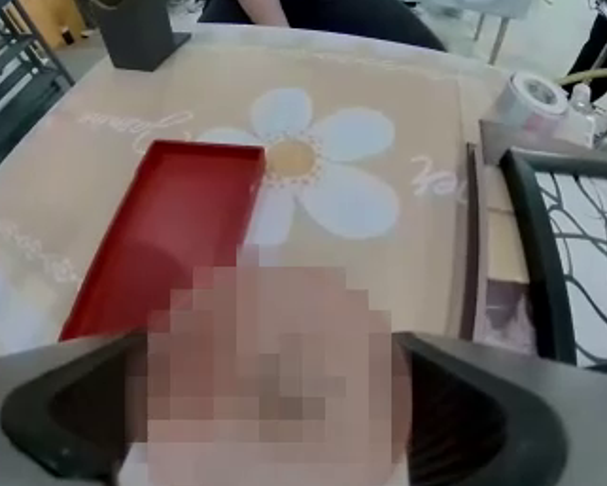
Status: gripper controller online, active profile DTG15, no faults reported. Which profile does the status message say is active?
DTG15
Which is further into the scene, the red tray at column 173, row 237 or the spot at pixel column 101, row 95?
the spot at pixel column 101, row 95
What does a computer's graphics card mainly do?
Renders images for display
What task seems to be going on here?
Tabletop handling with a gripper
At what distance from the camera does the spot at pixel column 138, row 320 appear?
168 mm
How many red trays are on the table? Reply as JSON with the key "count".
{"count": 1}
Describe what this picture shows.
A gripper's view of a table with a flower-patterned cover, with a red tray on the left, a dark-framed object on the right and a person at the far side.
